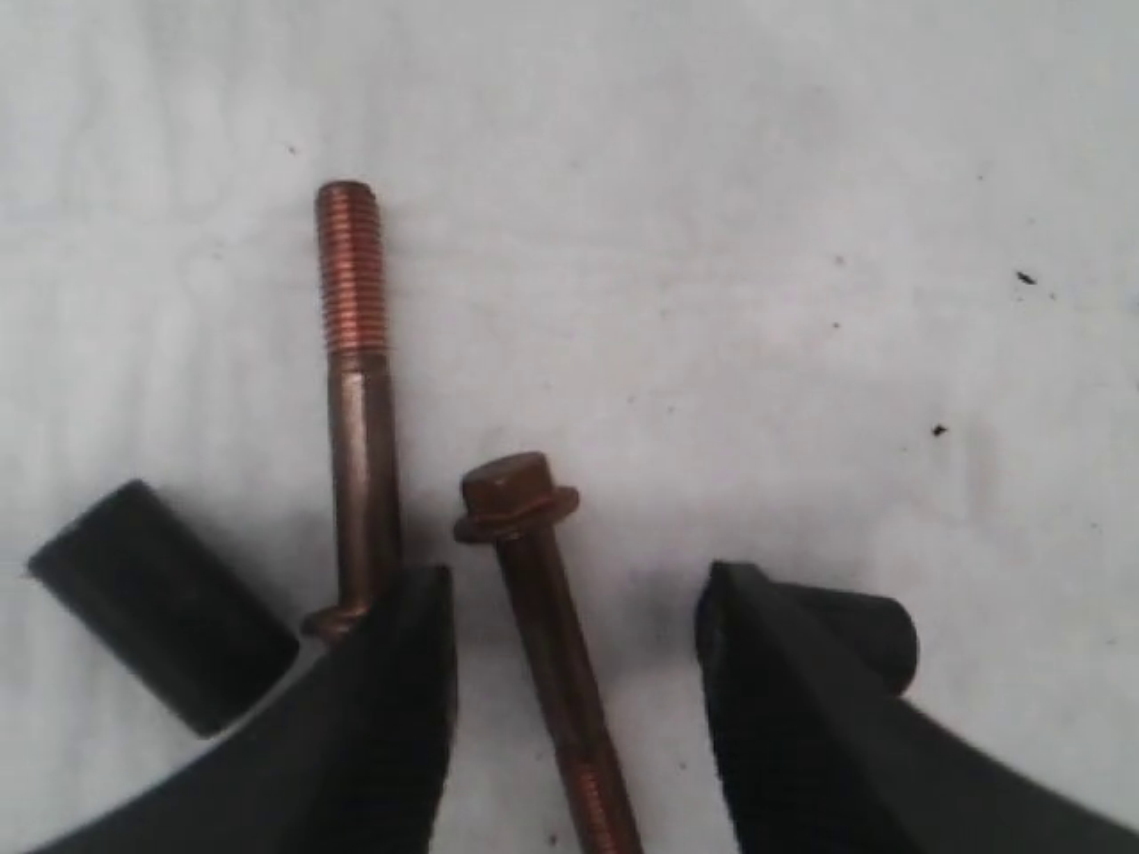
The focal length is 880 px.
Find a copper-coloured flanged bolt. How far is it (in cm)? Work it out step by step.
Position in the image: (556, 694)
Endpoints: (505, 458), (568, 802)
Apparent span = sqrt((568 - 505)^2 + (802 - 458)^2) = 350 px
Actual span: about 5.7 cm
Distance = focal length * actual span / apparent span = 880 * 5.7 / 350 = 14.3 cm
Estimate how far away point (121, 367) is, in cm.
13.0
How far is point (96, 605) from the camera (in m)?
0.115
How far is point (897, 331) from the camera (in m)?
0.168
